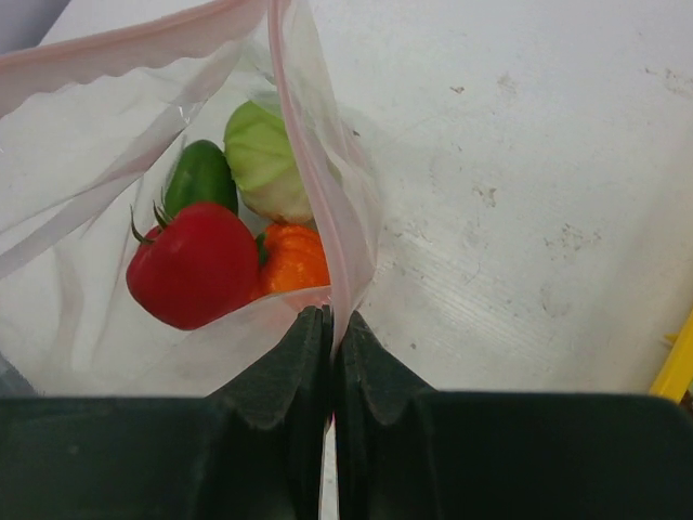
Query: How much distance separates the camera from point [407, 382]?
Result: 87 millimetres
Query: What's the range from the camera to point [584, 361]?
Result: 319 millimetres
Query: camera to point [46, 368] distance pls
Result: 423 millimetres
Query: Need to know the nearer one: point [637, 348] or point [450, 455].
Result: point [450, 455]
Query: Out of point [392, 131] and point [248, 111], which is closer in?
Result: point [248, 111]
